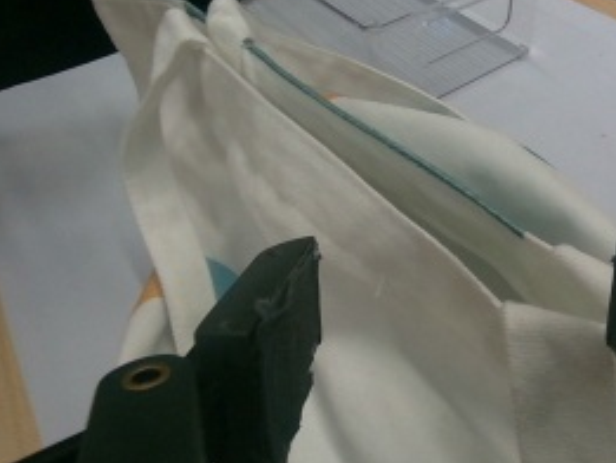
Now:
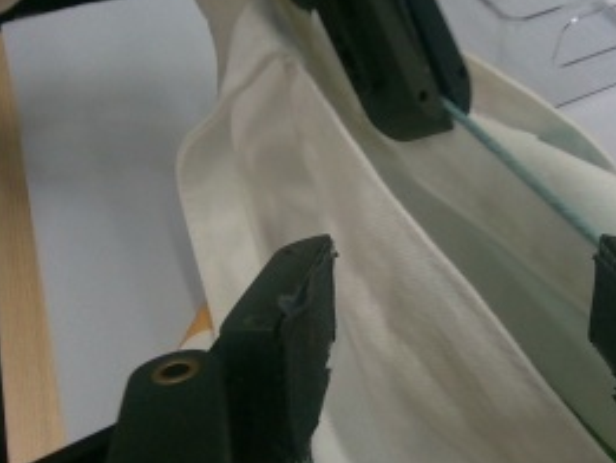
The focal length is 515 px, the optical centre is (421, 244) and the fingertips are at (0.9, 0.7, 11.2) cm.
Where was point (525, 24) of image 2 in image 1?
[383, 31]
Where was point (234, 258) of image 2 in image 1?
[174, 230]
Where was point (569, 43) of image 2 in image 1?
[428, 44]
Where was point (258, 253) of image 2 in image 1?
[194, 226]
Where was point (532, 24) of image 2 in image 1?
[389, 31]
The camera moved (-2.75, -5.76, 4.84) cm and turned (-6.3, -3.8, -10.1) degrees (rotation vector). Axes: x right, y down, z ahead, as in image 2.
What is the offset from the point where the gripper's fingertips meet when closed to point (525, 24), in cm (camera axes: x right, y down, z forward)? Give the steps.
Match in image 1: (383, 31)
Lens distortion: small
Corrected for the turn = (383, 31) rotated by (6.3, 3.8, 10.1) degrees = (461, -39)
Shift in x = 461 - 525 = -64 px
Pixels from centre = 461 - 421 = 40 px
Depth = (focal length * move right - pixels from centre * move ahead) / shift = (515 * (-2.75) - 40 * 4.84) / (-64) = (-1416.25 - 193.6) / (-64) = -1609.85 / (-64) = 25.2 cm
Right of the camera = (x - centre x) * depth / focal length = (525 - 421) * 25.2 / 515 = 5.1 cm
Down from the camera = (y - centre y) * depth / focal length = (24 - 244) * 25.2 / 515 = -10.8 cm
Offset = (right, down, depth) - fingertips = (5.1, -10.8, 25.2) - (0.9, 0.7, 11.2) = (4.2, -11.5, 14.0) cm
Would the fingertips close on that exact spot? no
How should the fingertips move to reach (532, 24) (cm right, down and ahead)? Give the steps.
Match in image 1: (389, 31)
Lens distortion: small
Corrected for the turn = (389, 31) rotated by (6.3, 3.8, 10.1) degrees = (467, -38)
Shift in x = 467 - 532 = -65 px
Pixels from centre = 467 - 421 = 46 px
Depth = (focal length * move right - pixels from centre * move ahead) / shift = (515 * (-2.75) - 46 * 4.84) / (-65) = (-1416.25 - 222.64) / (-65) = -1638.89 / (-65) = 25.2 cm
Right of the camera = (x - centre x) * depth / focal length = (532 - 421) * 25.2 / 515 = 5.4 cm
Down from the camera = (y - centre y) * depth / focal length = (24 - 244) * 25.2 / 515 = -10.8 cm
Offset = (right, down, depth) - fingertips = (5.4, -10.8, 25.2) - (0.9, 0.7, 11.2) = (4.5, -11.5, 14.0) cm
Would the fingertips close on that exact spot? no
